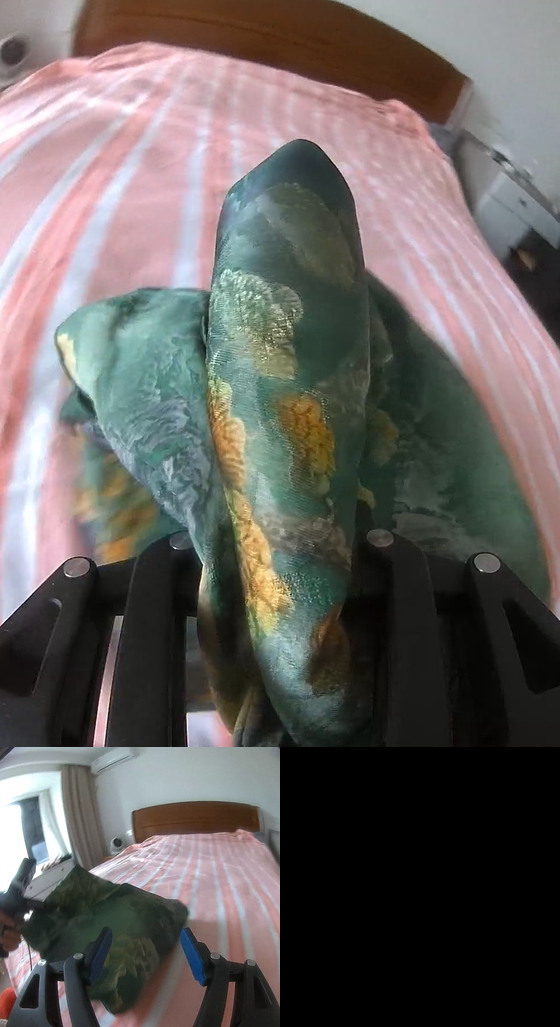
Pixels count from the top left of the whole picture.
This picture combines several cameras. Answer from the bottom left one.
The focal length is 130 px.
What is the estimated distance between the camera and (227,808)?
1106 millimetres

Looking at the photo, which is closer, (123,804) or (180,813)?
(180,813)

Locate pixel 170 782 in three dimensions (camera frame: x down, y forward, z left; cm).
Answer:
(-142.5, 134.5, -38.7)

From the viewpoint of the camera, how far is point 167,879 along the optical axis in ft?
2.232

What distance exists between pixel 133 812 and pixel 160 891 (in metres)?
1.643

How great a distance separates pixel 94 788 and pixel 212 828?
6.961 ft

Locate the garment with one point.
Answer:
[109,919]

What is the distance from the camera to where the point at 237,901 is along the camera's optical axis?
0.405 meters

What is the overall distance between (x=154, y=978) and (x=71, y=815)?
2.254 meters

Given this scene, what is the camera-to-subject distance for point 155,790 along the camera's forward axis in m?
1.503

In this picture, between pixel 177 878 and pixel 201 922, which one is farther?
pixel 177 878

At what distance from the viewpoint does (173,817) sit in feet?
4.931

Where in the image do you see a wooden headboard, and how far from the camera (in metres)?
[195,818], 1.360 metres

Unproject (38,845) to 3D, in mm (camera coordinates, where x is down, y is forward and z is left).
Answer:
(-848, 1957, 1998)

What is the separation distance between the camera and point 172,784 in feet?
4.444

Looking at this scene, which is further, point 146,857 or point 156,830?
point 156,830

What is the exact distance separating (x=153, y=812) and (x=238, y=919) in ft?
5.627

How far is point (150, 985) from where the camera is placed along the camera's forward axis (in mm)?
217

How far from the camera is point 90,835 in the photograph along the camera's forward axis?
6.703 ft
